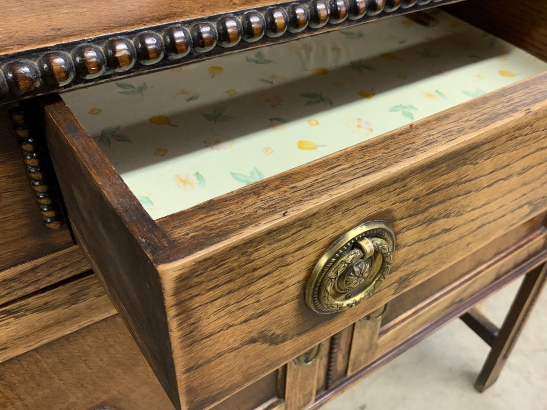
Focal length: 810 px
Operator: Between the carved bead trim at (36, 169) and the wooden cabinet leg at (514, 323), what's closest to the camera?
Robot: Of the carved bead trim at (36, 169) and the wooden cabinet leg at (514, 323), the one in front from the camera's view is the carved bead trim.
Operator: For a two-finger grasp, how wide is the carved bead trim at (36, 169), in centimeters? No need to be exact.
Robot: From the image, the width of the carved bead trim at (36, 169) is estimated at 2 cm.
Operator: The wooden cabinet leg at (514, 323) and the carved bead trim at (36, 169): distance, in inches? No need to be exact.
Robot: Straight-line distance, the wooden cabinet leg at (514, 323) to the carved bead trim at (36, 169): 34 in.
